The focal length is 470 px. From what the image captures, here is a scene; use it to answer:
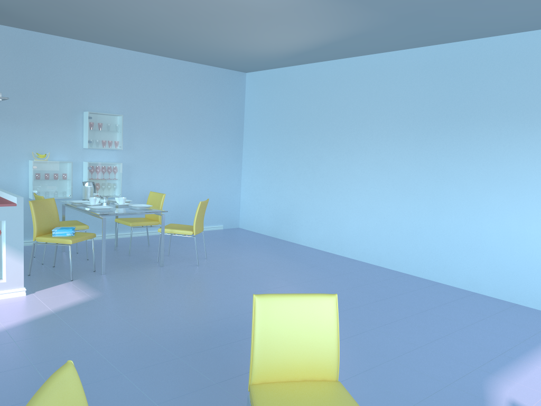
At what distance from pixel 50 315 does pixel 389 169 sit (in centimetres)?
374

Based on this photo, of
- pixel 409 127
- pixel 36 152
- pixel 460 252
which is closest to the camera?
pixel 460 252

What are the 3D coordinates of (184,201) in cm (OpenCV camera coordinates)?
(-128, -3, 699)

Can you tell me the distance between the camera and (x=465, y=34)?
4580 millimetres

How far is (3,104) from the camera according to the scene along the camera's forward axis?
5.28 m

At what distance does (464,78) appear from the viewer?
15.7ft

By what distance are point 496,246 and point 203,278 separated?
2.82 metres

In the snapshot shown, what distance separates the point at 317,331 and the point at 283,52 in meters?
4.63

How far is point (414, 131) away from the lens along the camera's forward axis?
5.14 m

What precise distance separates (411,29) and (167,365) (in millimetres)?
3710

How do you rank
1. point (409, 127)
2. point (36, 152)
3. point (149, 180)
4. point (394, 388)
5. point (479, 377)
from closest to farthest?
point (394, 388)
point (479, 377)
point (409, 127)
point (36, 152)
point (149, 180)

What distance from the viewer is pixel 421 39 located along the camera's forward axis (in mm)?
4866

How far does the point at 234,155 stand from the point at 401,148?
306cm

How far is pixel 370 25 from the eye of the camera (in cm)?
444

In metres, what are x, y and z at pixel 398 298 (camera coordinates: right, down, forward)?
(1.16, 0.87, 4.24)

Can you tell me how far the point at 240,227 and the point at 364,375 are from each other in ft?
16.8

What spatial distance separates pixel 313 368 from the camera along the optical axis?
6.05 ft

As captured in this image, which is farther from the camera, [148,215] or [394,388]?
[148,215]

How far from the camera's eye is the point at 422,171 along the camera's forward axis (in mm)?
5011

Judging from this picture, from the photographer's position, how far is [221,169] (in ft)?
24.2

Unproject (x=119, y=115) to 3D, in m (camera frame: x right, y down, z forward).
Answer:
(-1.94, -1.12, 6.02)

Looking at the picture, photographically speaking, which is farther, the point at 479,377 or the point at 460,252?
the point at 460,252

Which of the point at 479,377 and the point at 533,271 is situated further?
the point at 533,271
